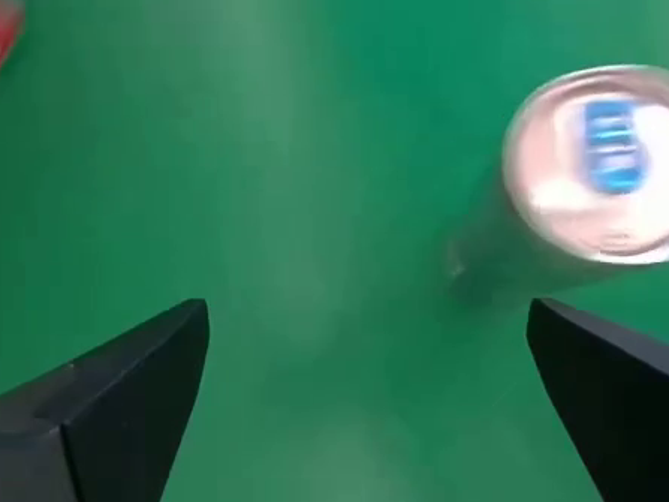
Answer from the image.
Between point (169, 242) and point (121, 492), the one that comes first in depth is point (121, 492).
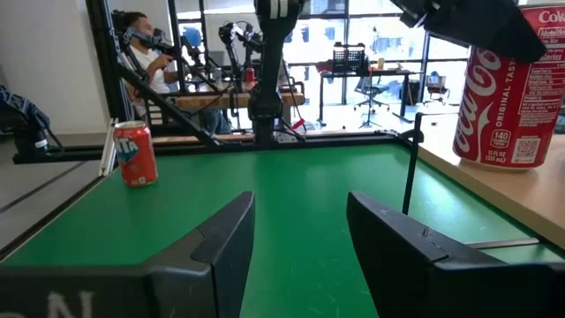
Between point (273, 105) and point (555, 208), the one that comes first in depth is point (555, 208).
